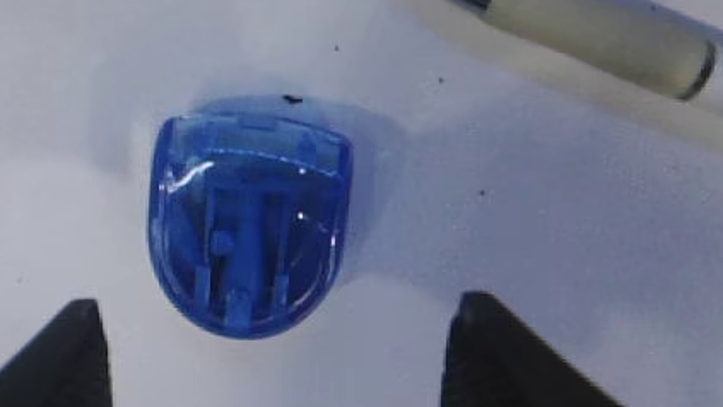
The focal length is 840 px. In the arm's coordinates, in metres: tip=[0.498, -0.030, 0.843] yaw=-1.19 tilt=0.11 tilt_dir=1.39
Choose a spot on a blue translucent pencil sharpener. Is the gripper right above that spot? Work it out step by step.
Blue translucent pencil sharpener: pixel (250, 192)
Spot straight below the gripper: (283, 218)
Gap right in the image ≈ -0.006 m
Gap up in the image ≈ 0.004 m
Image right, in the arm's axes = (cos(yaw), sin(yaw)) = (cos(-1.19), sin(-1.19)) = (0.372, -0.928)
Image up, in the arm's axes = (-sin(yaw), cos(yaw)) = (0.928, 0.372)
Move = gap right · image right + gap up · image up = -0.006 · (0.372, -0.928) + 0.004 · (0.928, 0.372) = (0.001, 0.007) m
Target = tip + move = (0.498, -0.030) + (0.001, 0.007) = (0.499, -0.023) m
Distance to move = √(0.001² + 0.007²) = 0.007 m
Lined up (within 0.02 m)? 0.007 < 0.02, so yes
